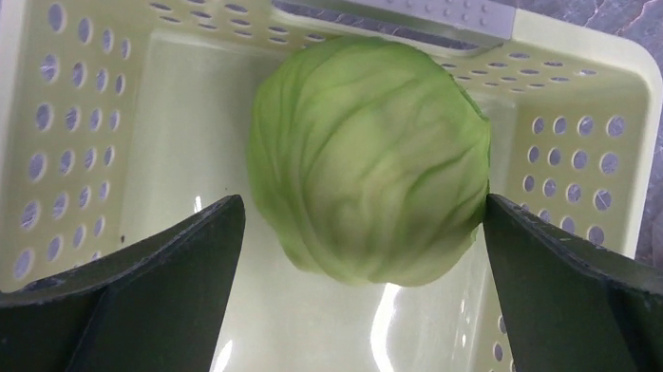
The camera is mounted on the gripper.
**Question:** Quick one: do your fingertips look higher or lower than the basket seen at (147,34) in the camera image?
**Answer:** Lower

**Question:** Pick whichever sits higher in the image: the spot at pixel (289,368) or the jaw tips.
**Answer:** The jaw tips

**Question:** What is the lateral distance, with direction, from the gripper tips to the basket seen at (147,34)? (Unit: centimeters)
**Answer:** left: 9.7

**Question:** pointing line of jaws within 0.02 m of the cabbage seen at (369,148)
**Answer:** No

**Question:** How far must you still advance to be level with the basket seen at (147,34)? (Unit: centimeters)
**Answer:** 7.9

